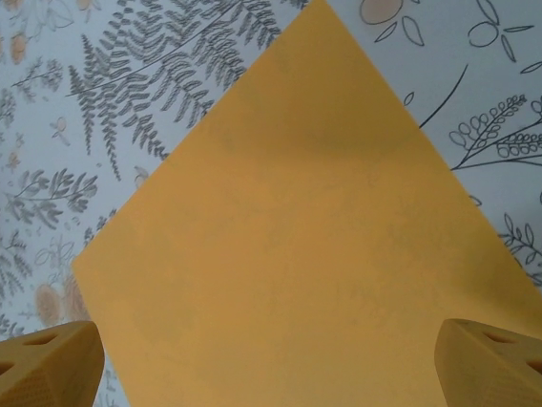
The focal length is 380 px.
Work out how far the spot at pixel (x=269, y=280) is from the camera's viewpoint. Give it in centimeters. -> approx. 14.3 cm
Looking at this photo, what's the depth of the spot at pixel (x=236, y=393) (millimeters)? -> approx. 158 mm
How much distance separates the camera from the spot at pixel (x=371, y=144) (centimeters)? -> approx. 11.8 cm
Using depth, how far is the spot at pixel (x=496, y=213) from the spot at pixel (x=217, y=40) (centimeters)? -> approx. 11.4 cm
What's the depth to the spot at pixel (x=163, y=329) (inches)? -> approx. 7.0 in
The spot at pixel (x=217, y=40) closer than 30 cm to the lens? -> yes
